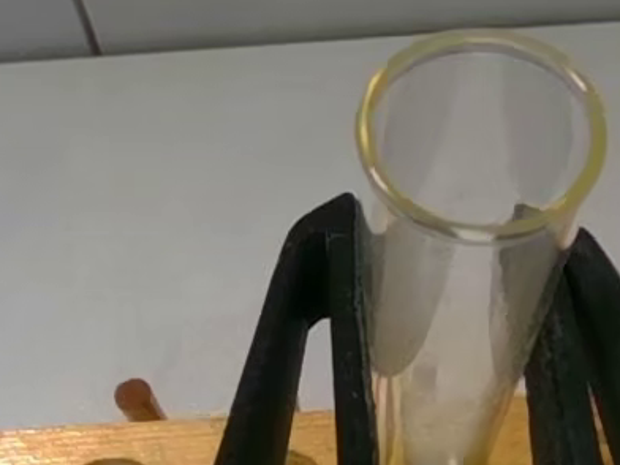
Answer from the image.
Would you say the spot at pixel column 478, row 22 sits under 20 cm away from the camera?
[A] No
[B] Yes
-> A
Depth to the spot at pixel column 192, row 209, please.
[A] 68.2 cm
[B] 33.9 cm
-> B
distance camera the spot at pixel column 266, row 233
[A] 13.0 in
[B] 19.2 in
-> A
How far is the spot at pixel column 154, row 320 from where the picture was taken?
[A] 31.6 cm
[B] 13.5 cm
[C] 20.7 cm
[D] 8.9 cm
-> A
